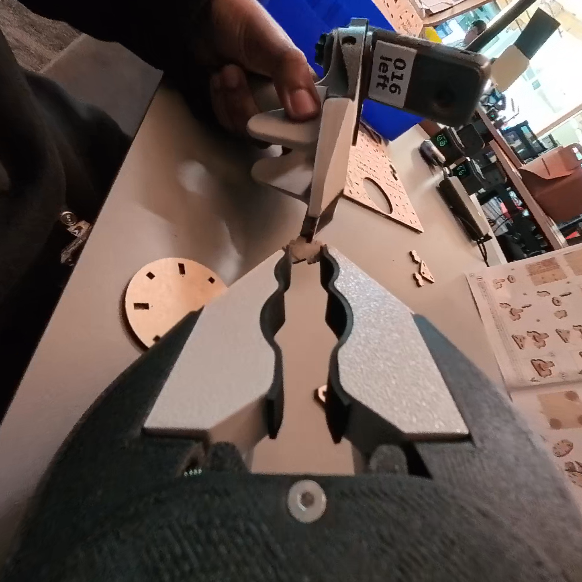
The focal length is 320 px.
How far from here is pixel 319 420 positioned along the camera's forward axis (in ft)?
0.595

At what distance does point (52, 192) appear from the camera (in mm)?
152

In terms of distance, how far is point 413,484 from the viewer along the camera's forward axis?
0.052 meters

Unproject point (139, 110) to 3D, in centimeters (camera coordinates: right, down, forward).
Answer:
(-19.3, -23.4, 41.8)

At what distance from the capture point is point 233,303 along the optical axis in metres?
0.098

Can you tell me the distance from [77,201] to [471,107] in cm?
25.9

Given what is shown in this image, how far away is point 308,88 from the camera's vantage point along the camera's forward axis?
173mm

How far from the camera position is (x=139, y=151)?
18.3 centimetres

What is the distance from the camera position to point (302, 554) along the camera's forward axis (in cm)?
4.6

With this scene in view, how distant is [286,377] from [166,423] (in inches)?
4.58

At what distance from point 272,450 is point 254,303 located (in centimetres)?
9.2

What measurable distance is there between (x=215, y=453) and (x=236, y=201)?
18.1 centimetres

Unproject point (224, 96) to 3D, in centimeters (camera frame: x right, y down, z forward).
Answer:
(-4.4, -13.0, 21.2)

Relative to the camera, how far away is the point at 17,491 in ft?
0.331

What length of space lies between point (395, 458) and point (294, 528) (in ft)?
0.071

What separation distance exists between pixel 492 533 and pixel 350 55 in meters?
0.197

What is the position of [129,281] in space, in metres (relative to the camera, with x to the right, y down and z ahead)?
(-0.071, -0.005, 0.148)

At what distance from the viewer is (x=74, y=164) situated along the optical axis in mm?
223
